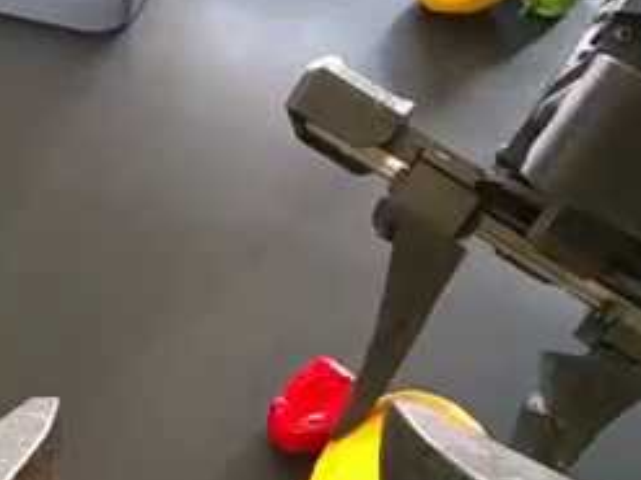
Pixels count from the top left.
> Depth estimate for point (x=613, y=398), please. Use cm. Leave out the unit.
26.1
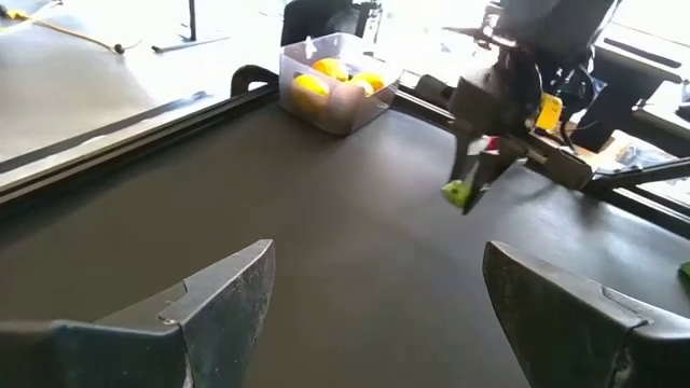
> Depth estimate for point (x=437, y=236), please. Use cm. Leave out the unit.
38.7
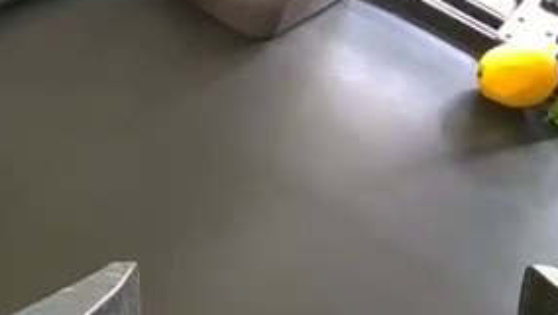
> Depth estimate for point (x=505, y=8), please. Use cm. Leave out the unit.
64.8
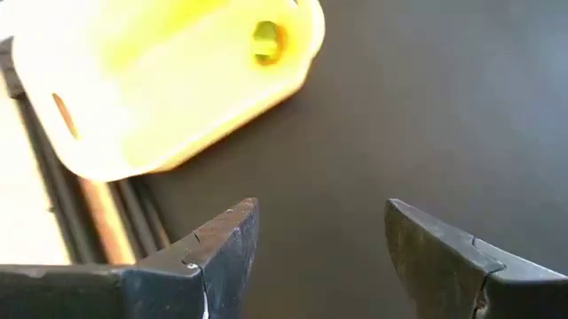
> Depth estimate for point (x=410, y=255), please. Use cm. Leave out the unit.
8.5
